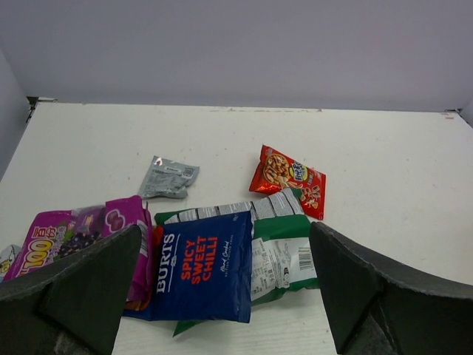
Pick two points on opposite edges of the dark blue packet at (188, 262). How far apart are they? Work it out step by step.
Real size ~ 12.7 cm
Edges: (187, 320), (189, 222)
Size in the image = sqrt((189 - 187)**2 + (320 - 222)**2) = 98 px
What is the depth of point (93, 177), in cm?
50.6
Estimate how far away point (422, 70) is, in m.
0.745
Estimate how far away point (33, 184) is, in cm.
47.9
